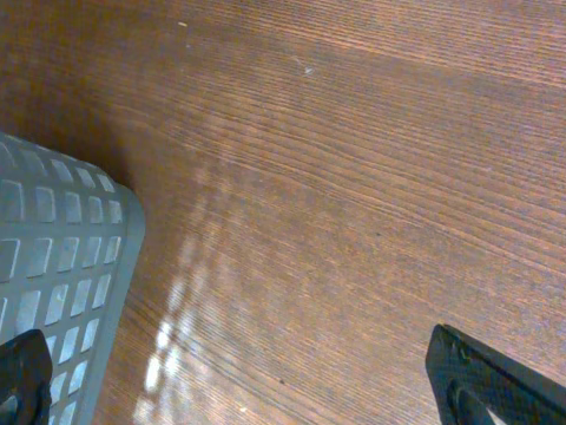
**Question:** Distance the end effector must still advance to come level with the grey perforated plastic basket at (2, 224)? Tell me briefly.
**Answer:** Around 10.3 cm to go.

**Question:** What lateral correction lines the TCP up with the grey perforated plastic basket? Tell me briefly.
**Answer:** Maybe 12.3 cm left.

